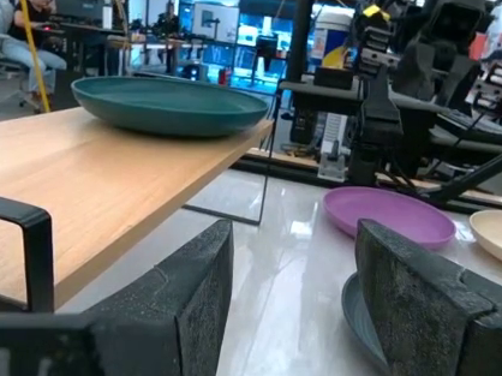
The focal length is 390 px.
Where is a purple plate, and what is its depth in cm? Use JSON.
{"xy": [405, 214], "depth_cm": 62.5}
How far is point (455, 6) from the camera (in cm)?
42.5
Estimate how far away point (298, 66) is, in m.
1.099
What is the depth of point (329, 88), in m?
1.078
